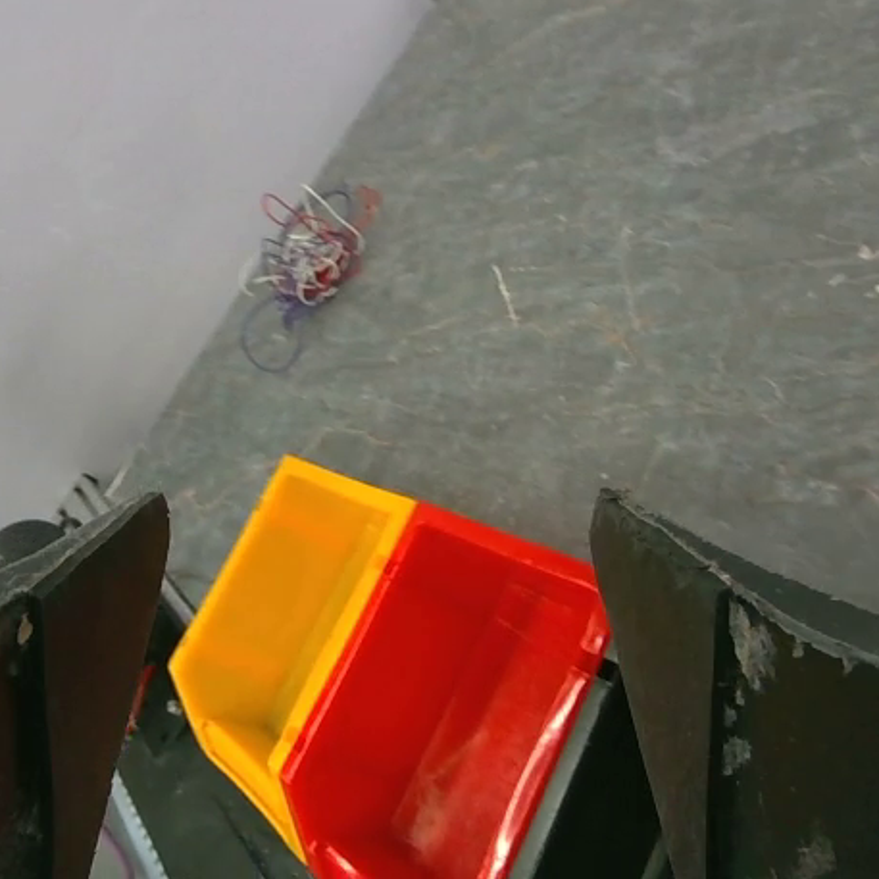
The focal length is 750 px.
Which is the closer one to the gripper tips, the yellow bin near (251, 664) or the red bin near (418, 766)?
It's the red bin.
